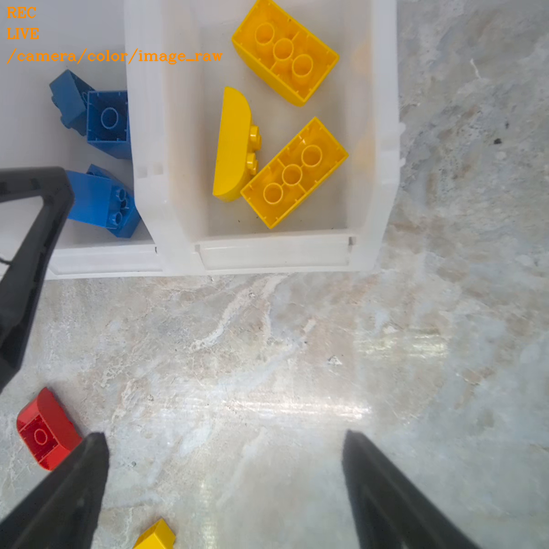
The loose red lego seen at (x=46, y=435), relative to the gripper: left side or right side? left
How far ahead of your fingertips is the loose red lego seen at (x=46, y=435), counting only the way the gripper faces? 11.6 centimeters
